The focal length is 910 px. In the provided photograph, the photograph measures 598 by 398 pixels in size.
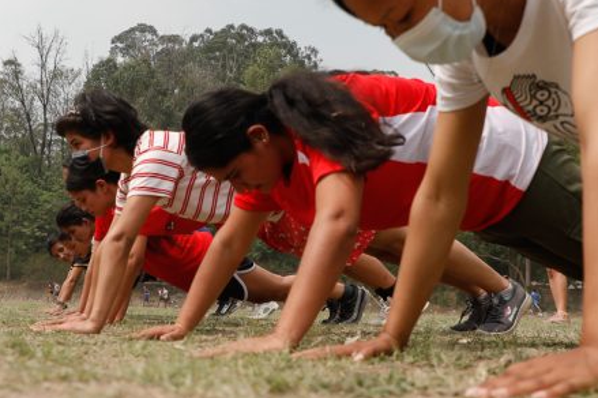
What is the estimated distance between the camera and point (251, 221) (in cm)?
386

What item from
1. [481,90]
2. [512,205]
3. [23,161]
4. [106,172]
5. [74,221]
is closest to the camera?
[481,90]

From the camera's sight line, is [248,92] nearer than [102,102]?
Yes

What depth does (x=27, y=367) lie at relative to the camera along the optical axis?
7.22ft

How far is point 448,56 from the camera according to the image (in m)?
2.14

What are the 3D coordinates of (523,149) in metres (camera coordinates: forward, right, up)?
(3.49, 0.85, 0.19)

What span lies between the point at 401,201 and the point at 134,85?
136ft

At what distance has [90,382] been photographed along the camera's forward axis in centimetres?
193

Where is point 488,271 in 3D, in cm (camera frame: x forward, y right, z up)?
(486, 100, -38)

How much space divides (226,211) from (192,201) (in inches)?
12.1

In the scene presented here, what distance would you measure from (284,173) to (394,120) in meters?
0.47

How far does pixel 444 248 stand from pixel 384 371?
632mm

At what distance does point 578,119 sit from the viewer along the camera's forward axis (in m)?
1.84

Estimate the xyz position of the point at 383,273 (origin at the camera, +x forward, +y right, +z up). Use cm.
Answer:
(624, 57, -50)

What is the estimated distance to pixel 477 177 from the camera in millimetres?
3392

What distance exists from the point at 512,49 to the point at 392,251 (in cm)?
308

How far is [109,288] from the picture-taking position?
4.36 metres

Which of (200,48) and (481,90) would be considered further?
(200,48)

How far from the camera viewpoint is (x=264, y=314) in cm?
845

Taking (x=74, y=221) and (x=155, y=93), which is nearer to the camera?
(x=74, y=221)

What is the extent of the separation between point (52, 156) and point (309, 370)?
43.8 meters

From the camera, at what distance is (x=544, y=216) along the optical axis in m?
3.51

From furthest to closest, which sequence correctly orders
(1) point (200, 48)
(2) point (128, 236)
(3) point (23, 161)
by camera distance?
(1) point (200, 48), (3) point (23, 161), (2) point (128, 236)
